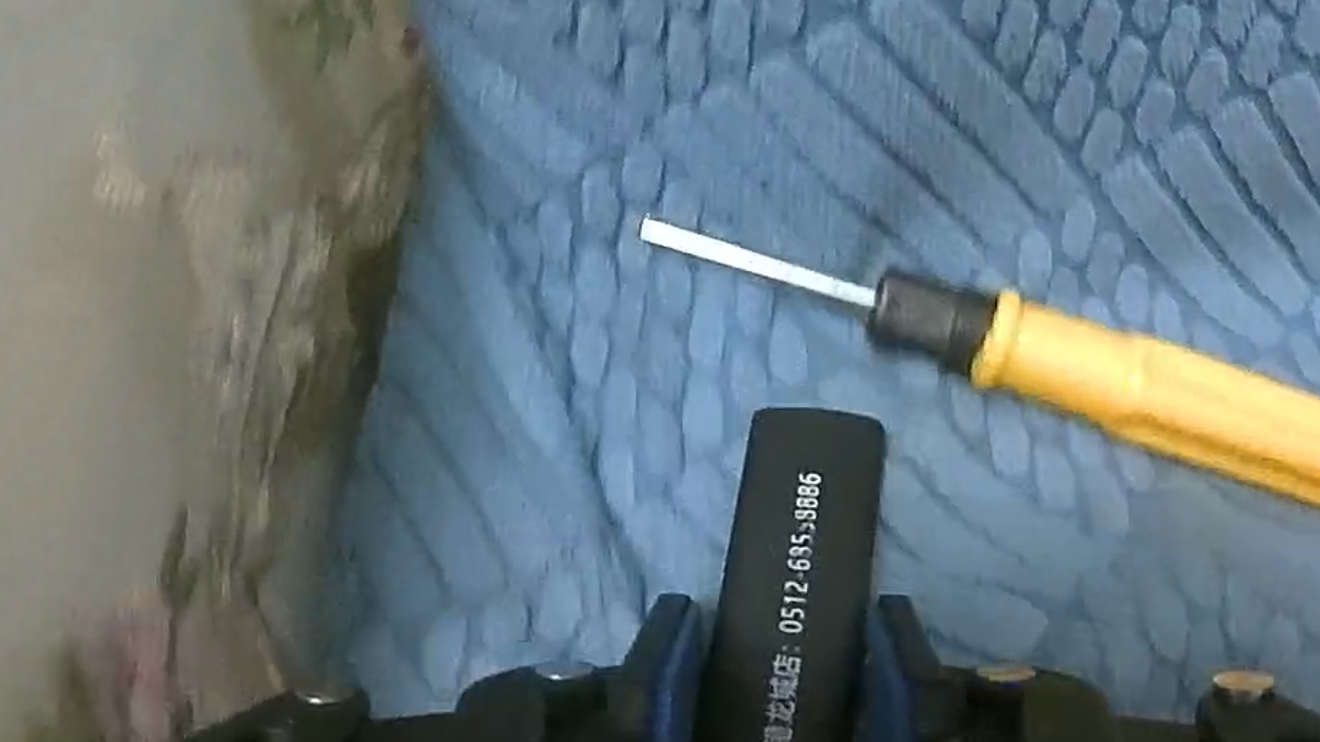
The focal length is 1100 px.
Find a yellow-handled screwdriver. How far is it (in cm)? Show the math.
Pixel: (1201, 410)
Opposite edges: (1012, 391), (1042, 307)
Size in pixels = √((1042 − 1012)² + (391 − 307)²) = 89 px
True size ≈ 1.6 cm
Depth = focal length × true size / size in pixels = 1100 × 1.6 / 89 = 19.8 cm
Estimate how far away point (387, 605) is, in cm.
17.3
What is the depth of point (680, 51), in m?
0.200
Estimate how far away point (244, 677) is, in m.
0.156
